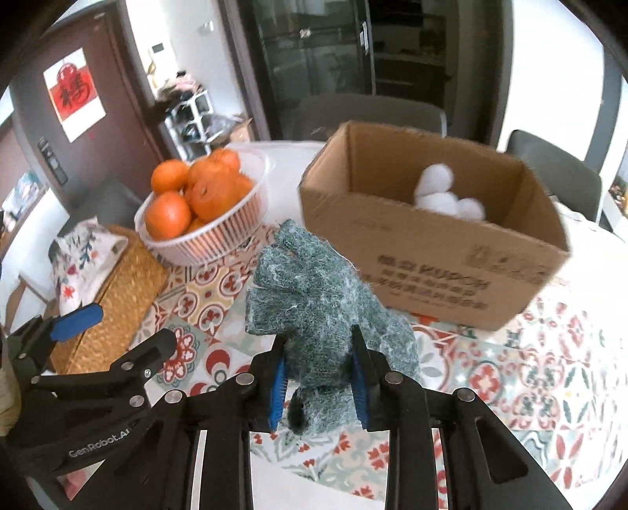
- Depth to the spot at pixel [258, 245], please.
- about 14.1 in
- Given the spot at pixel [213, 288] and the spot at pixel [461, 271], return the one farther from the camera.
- the spot at pixel [213, 288]
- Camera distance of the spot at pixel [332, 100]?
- about 18.6 in
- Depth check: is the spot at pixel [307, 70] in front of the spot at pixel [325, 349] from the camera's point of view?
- no
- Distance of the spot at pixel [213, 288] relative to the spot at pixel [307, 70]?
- about 57.0 in
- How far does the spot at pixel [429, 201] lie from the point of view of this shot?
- about 9.4 in
